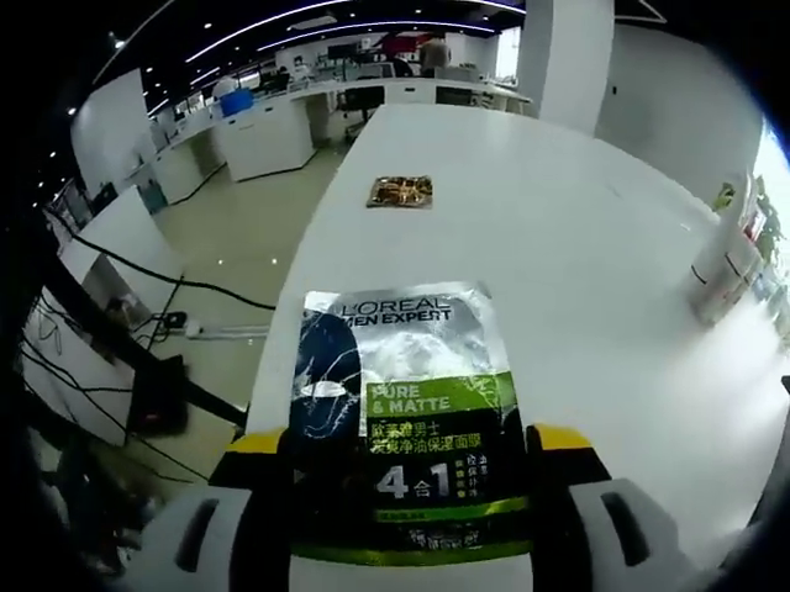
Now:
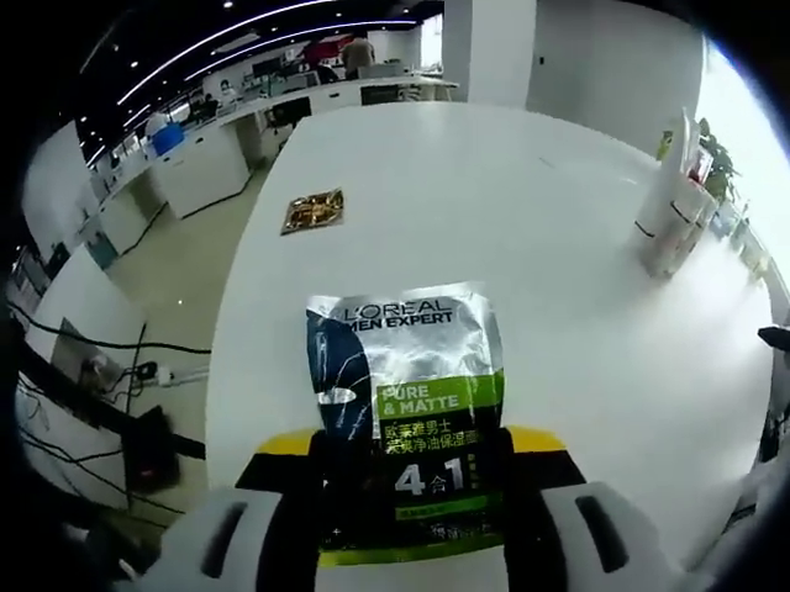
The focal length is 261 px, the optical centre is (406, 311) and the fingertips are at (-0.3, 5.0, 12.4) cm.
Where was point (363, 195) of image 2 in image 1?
[445, 187]
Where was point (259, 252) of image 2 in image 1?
[341, 220]
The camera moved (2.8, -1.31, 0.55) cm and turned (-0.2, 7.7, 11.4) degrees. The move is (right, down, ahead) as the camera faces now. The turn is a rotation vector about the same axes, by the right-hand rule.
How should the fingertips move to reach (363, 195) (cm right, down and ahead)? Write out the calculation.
Same point in image 1: (445, 187)
Lens distortion: too large to triangulate
Depth ≈ 25.4 cm
Right of the camera ≈ -4.5 cm
Down from the camera ≈ -12.3 cm
From the fingertips = (right, down, depth) − fingertips = (-4.5, -12.3, 25.4) − (-0.3, 5.0, 12.4) = (-4.2, -17.3, 13.0) cm
Between the fingers? no
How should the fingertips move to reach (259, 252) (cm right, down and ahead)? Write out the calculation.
Same point in image 1: (341, 220)
Lens distortion: too large to triangulate
Depth ≈ 20.7 cm
Right of the camera ≈ -13.4 cm
Down from the camera ≈ -5.4 cm
From the fingertips = (right, down, depth) − fingertips = (-13.4, -5.4, 20.7) − (-0.3, 5.0, 12.4) = (-13.1, -10.4, 8.3) cm
Between the fingers? no
